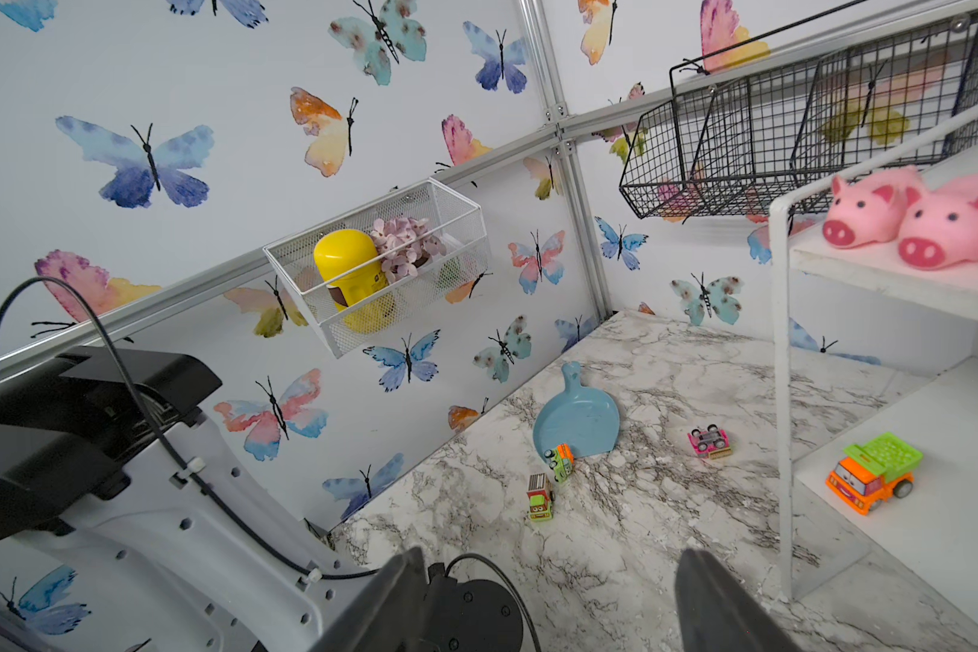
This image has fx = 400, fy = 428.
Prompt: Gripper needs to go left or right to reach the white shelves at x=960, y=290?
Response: right

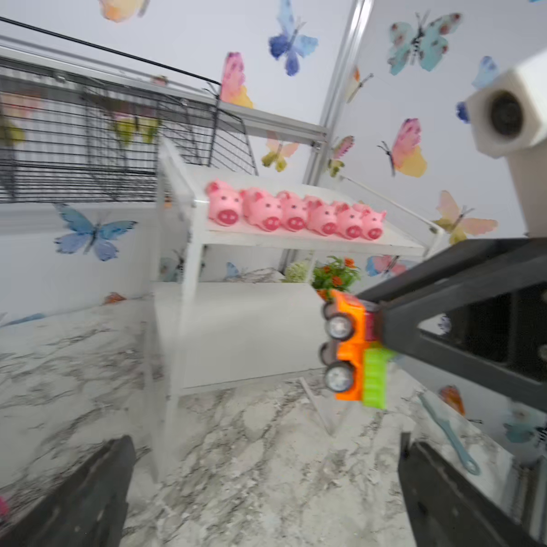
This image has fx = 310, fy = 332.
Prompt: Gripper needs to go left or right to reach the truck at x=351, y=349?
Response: right

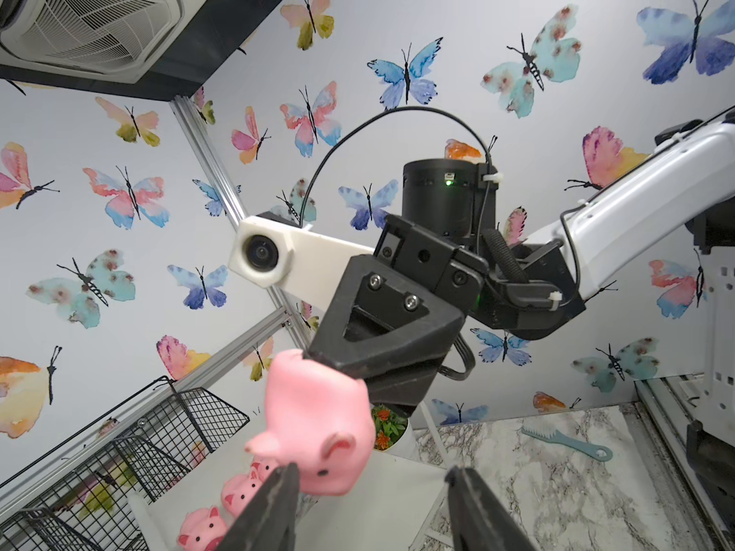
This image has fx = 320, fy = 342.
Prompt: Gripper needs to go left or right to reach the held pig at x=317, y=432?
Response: left

